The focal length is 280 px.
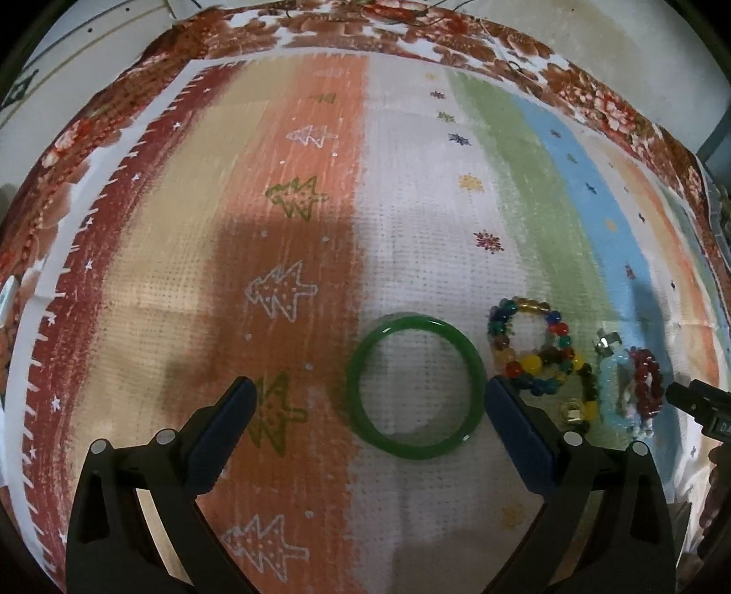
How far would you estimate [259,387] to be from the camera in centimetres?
12.7

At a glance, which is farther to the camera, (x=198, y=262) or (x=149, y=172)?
(x=149, y=172)

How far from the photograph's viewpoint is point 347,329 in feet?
0.478

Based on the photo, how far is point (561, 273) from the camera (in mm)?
184

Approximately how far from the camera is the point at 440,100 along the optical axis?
0.873ft

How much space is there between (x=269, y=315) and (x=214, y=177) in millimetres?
128

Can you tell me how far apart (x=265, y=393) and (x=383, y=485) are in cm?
7.2

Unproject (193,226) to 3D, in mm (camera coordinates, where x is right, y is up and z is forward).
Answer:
(-121, 51, 159)

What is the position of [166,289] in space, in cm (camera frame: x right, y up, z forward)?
(-12.5, 0.8, 13.9)

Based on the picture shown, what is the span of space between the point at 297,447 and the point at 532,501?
0.138 m

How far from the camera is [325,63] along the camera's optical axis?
0.283 metres

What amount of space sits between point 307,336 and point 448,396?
0.080 meters

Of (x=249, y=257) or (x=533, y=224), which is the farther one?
(x=533, y=224)

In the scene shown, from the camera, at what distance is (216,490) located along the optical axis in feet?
0.319

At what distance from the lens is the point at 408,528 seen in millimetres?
102

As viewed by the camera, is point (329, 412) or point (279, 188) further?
point (279, 188)

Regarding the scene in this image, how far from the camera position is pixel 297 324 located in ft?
0.471

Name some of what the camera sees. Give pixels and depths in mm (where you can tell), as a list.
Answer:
- red floral cover (411, 27)
- dark red bead bracelet (646, 381)
- green bangle (413, 386)
- striped cloth (411, 205): 185 mm
- light blue bead bracelet (612, 392)
